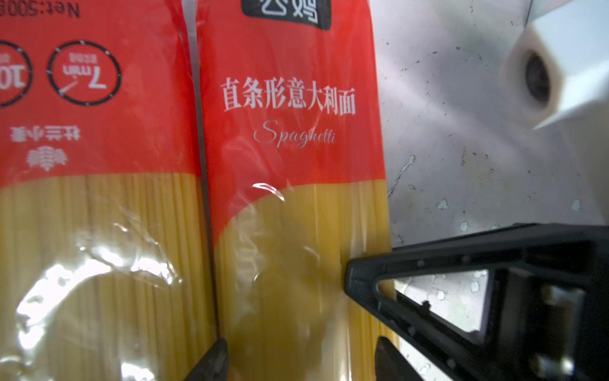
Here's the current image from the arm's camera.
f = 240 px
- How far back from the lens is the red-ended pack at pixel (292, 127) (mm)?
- It's roughly 99 millimeters from the lens.
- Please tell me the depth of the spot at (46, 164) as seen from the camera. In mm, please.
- That's 78 millimeters.
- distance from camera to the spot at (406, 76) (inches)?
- Close to 6.6 inches.
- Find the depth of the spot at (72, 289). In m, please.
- It's roughly 0.076 meters from the lens.
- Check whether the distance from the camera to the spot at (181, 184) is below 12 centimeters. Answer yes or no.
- yes
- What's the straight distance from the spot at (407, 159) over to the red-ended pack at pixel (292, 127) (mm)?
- About 96 millimeters apart.
